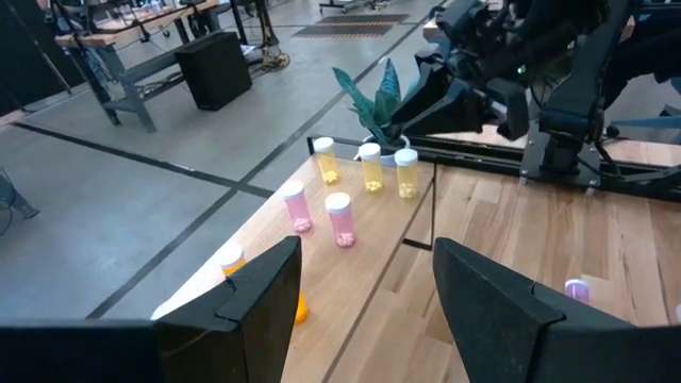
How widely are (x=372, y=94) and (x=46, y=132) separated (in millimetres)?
3397

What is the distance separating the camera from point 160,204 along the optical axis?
224.8 centimetres

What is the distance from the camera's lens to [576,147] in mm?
589

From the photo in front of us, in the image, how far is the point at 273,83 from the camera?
11.911ft

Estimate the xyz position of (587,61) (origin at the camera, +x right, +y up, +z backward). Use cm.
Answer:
(37.3, 20.3, -51.8)

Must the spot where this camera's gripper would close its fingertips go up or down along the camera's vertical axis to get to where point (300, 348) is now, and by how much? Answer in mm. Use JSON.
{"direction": "down", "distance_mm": 118}

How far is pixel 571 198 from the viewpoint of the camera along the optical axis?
598 millimetres

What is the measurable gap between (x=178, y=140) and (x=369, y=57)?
7.160ft

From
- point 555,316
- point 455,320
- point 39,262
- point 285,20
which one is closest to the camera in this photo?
point 555,316

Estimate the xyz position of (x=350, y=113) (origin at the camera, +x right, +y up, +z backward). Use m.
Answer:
(0.066, 0.673, -2.867)

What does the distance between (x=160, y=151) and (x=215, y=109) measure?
0.716 meters

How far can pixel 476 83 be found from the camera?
36.2 cm

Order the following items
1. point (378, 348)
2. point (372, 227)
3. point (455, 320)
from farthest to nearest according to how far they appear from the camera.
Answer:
point (378, 348) → point (372, 227) → point (455, 320)

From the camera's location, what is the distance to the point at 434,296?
49.3cm

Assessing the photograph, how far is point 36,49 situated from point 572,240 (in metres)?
5.285

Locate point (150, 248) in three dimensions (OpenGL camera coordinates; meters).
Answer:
(-1.081, -0.304, -1.927)

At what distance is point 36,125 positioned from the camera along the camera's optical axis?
3.735 m

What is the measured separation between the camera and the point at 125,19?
2949 millimetres

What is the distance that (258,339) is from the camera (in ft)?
0.211

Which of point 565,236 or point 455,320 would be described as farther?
point 565,236

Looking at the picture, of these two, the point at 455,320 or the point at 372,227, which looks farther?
the point at 372,227

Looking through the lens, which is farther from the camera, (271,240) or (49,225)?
(49,225)

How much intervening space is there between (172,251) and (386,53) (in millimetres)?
3035

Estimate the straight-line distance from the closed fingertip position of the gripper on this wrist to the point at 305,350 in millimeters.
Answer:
232

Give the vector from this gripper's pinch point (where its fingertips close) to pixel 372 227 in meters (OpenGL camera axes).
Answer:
(0.026, -0.020, -0.301)

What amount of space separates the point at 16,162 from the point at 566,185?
414.1 centimetres

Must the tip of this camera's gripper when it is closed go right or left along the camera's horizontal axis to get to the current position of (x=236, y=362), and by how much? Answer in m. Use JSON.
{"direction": "left", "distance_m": 0.027}
